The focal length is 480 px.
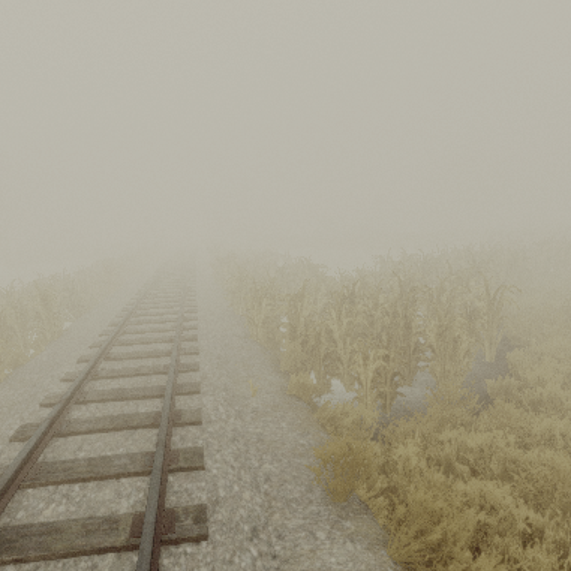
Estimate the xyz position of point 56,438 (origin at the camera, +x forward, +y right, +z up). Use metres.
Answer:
(6.03, -3.02, -2.02)

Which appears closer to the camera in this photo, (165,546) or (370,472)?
(165,546)

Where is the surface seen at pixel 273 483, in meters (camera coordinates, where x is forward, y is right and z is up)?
(5.18, -0.15, -2.18)

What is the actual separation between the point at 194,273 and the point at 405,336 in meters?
18.7

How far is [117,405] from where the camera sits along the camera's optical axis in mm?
7155

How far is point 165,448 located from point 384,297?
727cm

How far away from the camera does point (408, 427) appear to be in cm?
660

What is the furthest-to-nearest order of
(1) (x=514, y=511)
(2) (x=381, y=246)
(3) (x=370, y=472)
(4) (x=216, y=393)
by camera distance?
(2) (x=381, y=246) > (4) (x=216, y=393) > (3) (x=370, y=472) > (1) (x=514, y=511)

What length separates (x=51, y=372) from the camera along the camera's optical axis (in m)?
9.24

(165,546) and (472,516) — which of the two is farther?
(472,516)

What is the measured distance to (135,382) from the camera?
8.19 metres

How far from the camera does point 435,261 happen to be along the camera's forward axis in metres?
18.8

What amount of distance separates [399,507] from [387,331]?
19.4 feet

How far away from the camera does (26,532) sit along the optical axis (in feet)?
13.2

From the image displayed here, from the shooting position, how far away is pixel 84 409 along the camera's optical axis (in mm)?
6996

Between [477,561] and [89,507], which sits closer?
[477,561]

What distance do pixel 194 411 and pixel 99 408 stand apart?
154 cm

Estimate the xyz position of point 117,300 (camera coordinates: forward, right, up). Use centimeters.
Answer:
(1893, -683, -65)

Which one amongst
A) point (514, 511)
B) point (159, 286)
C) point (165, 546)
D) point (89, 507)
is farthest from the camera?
point (159, 286)

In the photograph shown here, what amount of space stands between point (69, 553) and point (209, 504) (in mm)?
1291

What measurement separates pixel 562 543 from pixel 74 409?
6324 millimetres

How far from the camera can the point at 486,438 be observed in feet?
20.2
